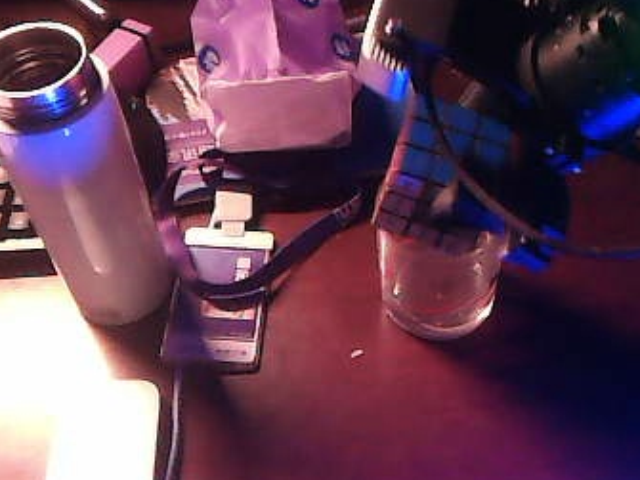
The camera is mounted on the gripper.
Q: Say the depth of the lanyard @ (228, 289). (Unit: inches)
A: 22.5 inches
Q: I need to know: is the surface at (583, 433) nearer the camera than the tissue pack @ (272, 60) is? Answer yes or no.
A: Yes
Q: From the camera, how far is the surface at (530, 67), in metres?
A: 0.390 metres
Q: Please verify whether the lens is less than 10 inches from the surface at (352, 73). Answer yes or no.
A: No
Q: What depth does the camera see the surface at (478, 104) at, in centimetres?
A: 40.6 centimetres
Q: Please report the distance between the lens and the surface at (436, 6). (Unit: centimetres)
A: 37.4 centimetres
